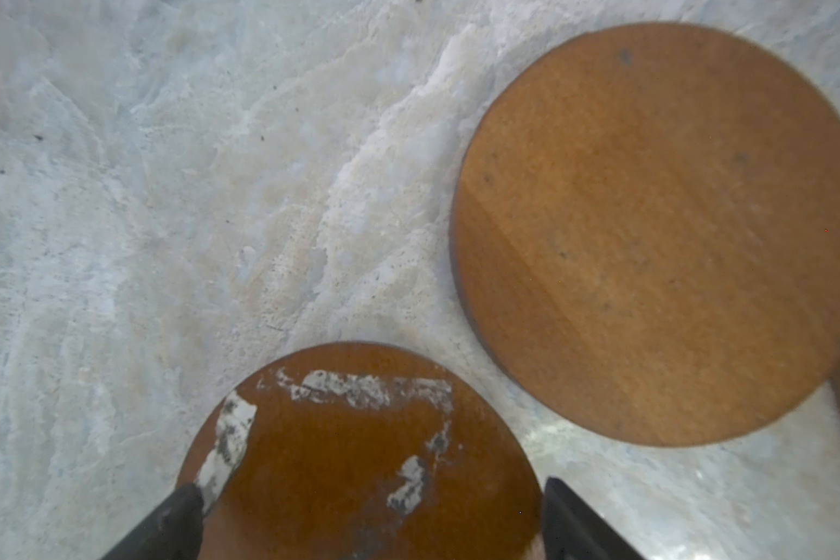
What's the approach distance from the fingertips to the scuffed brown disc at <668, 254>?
3 cm
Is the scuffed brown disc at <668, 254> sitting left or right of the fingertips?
right
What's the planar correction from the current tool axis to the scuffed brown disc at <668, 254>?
right by 9 cm / up by 5 cm
